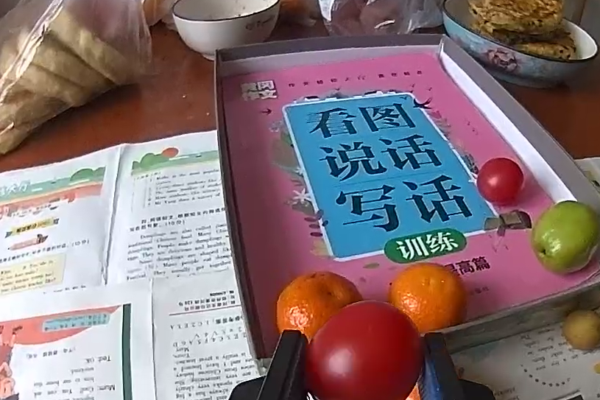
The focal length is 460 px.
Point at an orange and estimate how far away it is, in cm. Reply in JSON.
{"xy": [312, 297], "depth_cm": 19.4}
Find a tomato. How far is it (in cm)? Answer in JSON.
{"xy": [366, 356], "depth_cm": 10.3}
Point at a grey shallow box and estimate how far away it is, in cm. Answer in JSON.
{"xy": [492, 101], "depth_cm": 37.2}
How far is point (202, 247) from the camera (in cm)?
27.0
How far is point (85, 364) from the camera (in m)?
0.20
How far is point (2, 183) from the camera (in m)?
0.29
